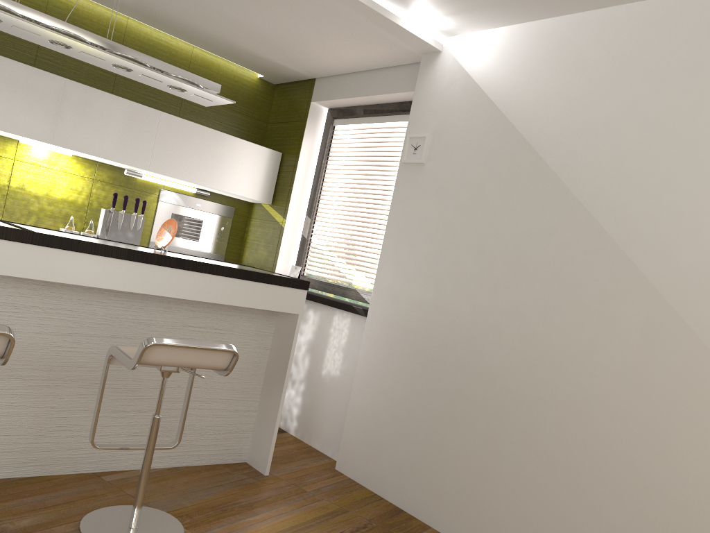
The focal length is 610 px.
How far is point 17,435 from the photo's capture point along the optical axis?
2.80 metres

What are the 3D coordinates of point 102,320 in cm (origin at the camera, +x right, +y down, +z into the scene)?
(-122, 26, 298)

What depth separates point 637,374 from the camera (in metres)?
2.61

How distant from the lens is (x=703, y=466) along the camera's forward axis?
2.38 meters

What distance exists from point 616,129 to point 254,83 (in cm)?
321

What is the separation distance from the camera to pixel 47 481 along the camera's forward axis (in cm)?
285

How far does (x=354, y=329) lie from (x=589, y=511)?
6.14 feet

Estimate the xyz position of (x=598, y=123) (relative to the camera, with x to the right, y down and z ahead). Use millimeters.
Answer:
(1157, -682, 2928)

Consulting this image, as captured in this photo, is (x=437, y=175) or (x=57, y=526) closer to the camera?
(x=57, y=526)

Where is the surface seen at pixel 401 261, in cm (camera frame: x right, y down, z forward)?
(28, -3, 373)

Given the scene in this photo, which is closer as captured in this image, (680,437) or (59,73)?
(680,437)

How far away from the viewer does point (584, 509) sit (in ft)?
8.82

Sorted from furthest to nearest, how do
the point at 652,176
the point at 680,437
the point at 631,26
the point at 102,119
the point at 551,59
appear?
the point at 102,119
the point at 551,59
the point at 631,26
the point at 652,176
the point at 680,437

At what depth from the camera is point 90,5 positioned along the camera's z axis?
167 inches

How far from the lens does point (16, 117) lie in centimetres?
375

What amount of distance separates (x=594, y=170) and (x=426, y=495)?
6.21 feet

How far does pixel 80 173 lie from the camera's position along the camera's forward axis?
4349 millimetres

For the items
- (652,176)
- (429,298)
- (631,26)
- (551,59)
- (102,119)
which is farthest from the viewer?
(102,119)

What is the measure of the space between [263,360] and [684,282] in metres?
2.25

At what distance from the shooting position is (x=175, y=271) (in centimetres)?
298

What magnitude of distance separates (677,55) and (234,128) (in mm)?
3404

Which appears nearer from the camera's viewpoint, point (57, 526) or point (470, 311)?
point (57, 526)

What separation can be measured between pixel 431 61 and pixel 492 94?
0.58 meters
